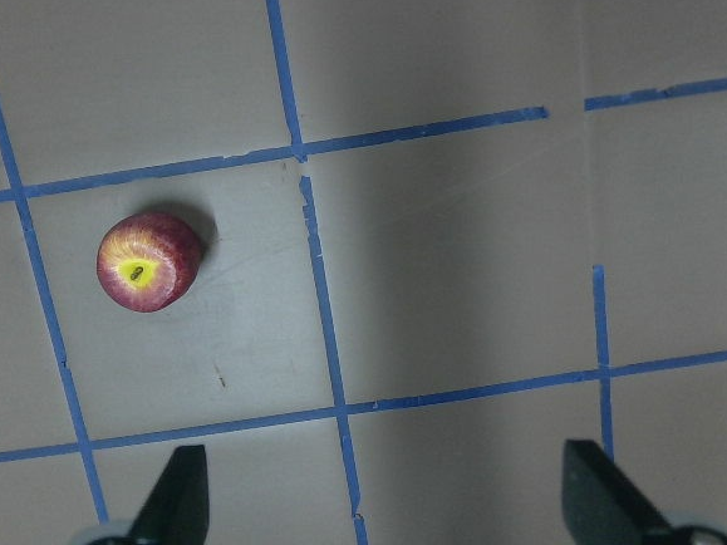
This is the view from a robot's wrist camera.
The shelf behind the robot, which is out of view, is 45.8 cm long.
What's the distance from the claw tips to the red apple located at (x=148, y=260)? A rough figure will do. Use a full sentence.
Distance from the claw tips to the red apple located at (x=148, y=260) is estimated at 320 mm.

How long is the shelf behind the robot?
45.8 cm long

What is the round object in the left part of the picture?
It looks like a red apple with a yellow patch around its stem.

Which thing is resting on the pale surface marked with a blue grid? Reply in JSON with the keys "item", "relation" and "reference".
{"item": "apple", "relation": "on", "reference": "pale surface marked with a blue grid"}

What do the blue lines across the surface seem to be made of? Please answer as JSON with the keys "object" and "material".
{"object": "blue lines", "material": "adhesive tape"}

